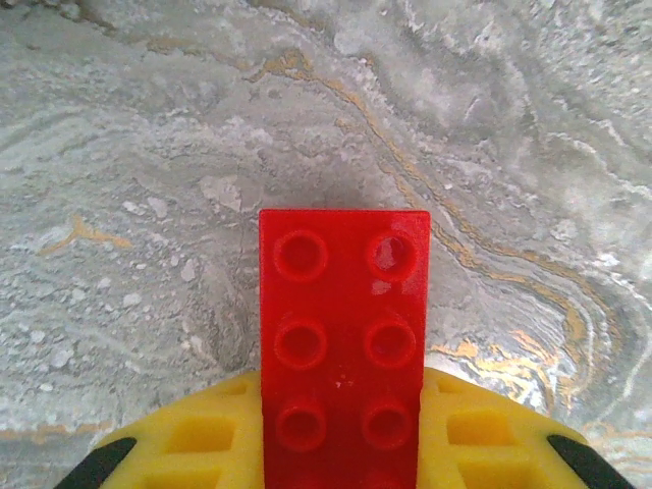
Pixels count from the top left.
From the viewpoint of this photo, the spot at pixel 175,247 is 3.8 inches away.
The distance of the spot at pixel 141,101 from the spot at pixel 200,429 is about 2.9 inches.
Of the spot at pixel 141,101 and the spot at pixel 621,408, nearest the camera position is the spot at pixel 141,101.
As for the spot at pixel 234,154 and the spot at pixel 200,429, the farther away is the spot at pixel 234,154.
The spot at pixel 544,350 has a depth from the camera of 4.3 inches.
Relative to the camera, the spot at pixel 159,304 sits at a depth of 3.9 inches.
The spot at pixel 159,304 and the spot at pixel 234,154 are 1.6 inches apart.
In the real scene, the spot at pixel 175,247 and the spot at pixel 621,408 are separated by 5.2 inches, point to point.
